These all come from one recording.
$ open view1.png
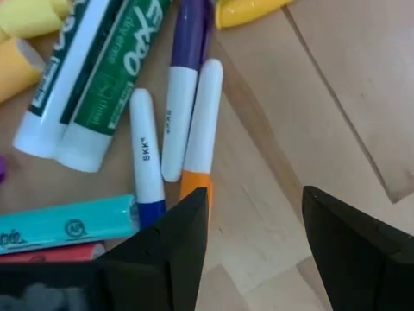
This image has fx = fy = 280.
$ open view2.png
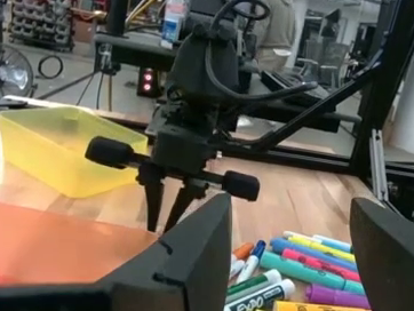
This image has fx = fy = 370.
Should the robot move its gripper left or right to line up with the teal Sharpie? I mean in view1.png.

left

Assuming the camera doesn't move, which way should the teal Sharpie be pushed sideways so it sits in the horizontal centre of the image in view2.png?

left

